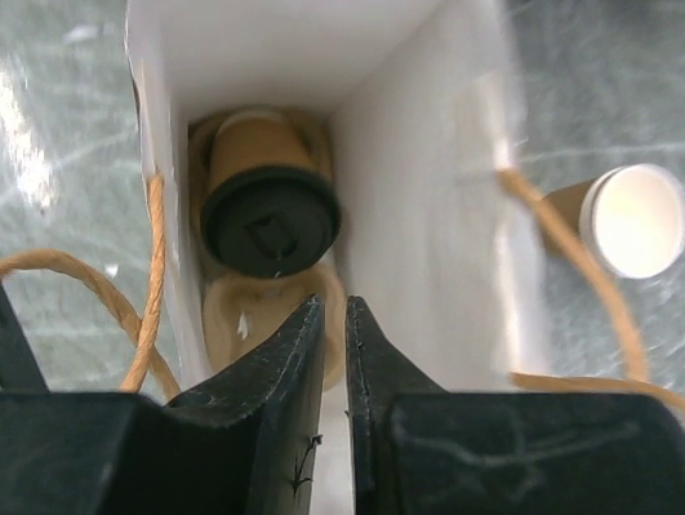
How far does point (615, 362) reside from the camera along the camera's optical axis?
0.512m

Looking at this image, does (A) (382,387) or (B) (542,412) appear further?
(A) (382,387)

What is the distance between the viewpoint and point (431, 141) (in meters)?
0.242

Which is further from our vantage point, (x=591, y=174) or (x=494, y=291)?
(x=591, y=174)

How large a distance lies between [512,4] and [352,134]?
25.2 cm

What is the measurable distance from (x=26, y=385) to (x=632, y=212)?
477mm

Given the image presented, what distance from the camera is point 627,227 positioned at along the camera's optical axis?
0.383 metres

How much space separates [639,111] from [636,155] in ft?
0.148

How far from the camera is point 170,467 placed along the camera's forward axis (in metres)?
0.043

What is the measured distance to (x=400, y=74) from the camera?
0.255 meters

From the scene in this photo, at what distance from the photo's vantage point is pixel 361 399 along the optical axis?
0.078 m

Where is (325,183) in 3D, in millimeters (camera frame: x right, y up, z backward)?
(-10, 45, -312)

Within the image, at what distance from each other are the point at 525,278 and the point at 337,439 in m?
0.294

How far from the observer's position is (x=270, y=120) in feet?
1.172

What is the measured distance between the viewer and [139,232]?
1.295 ft

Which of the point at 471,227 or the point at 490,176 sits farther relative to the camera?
the point at 471,227

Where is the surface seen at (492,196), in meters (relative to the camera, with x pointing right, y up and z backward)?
(0.058, 0.023, -0.193)

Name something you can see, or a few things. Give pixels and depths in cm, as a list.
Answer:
- takeout coffee (268, 214): 29.9 cm
- lidless tan cup (627, 214): 38.3 cm
